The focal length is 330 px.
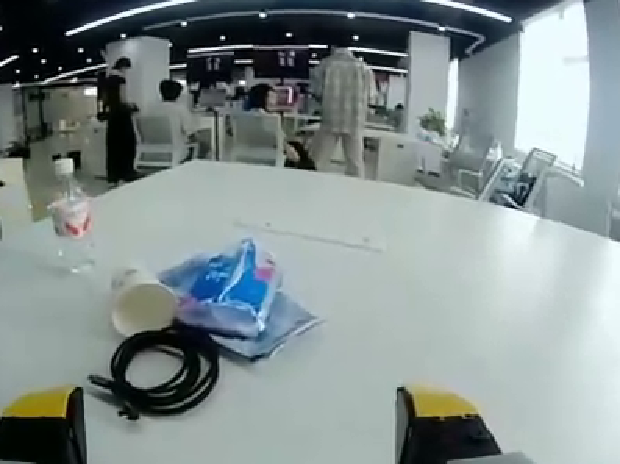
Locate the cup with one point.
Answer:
(144, 300)

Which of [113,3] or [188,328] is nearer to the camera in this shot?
[188,328]

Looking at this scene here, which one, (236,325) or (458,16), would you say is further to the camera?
(458,16)

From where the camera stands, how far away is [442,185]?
260.4 cm

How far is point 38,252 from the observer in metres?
0.45

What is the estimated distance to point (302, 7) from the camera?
443.4cm

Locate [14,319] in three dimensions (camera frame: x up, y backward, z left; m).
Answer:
(-0.111, -0.285, 0.371)

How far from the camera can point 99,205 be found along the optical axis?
0.71 metres

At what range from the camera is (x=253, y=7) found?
4.43 metres

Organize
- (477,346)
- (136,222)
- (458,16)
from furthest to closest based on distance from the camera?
(458,16) → (136,222) → (477,346)

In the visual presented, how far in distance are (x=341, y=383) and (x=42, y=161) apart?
5.81 meters

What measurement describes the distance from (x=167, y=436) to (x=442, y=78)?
6081 millimetres

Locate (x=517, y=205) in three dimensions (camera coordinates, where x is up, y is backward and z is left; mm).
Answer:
(197, -1961, -1460)

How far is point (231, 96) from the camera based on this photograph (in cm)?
355.2

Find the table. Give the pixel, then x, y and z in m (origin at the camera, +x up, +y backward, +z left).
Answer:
[484,319], at (-0.120, -0.424, -0.262)

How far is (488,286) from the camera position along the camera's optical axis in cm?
51.7

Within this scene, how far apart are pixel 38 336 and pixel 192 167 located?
0.96m

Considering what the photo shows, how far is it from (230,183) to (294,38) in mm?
5653

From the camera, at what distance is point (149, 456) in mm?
189
